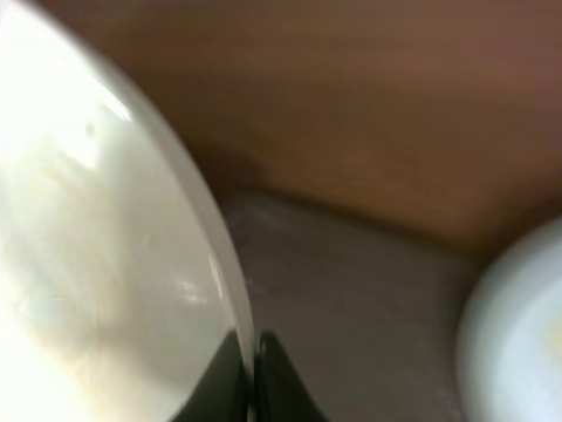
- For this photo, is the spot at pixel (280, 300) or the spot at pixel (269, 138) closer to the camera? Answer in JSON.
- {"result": "spot at pixel (280, 300)"}
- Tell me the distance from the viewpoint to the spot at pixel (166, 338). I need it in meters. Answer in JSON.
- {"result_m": 0.108}
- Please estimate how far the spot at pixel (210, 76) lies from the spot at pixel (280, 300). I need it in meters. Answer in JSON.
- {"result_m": 0.245}
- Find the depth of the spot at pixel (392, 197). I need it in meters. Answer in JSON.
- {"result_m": 0.303}
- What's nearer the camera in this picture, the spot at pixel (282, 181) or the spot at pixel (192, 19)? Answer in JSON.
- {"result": "spot at pixel (282, 181)"}
